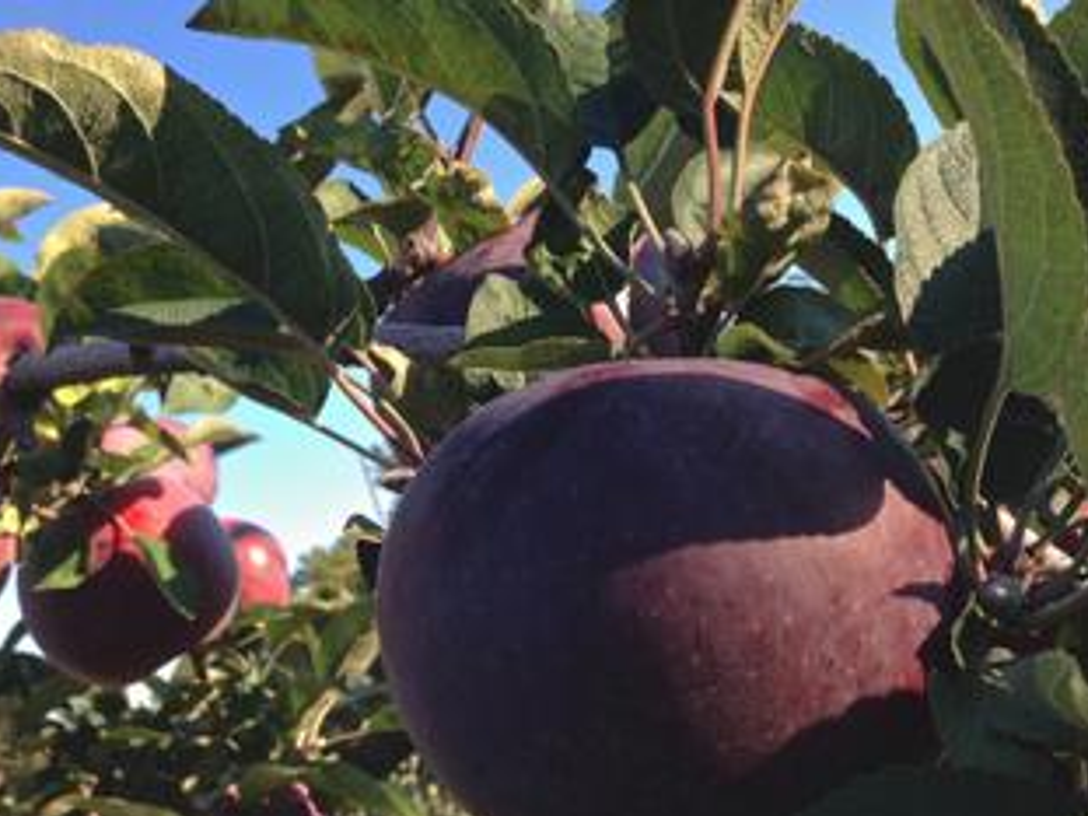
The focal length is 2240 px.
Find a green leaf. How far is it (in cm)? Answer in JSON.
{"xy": [159, 162], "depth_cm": 35.7}
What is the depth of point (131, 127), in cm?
35.3
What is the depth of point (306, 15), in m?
0.340
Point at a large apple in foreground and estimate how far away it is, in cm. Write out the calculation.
Pixel: (659, 607)
Opposite edges: (393, 684), (946, 537)
Size in pixels = sqrt((946 - 393)^2 + (684 - 537)^2) = 572 px
Actual size ≈ 8.3 cm
Depth = focal length * actual size / size in pixels = 2240 * 8.3 / 572 = 32.5 cm
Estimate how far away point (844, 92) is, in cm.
35.8
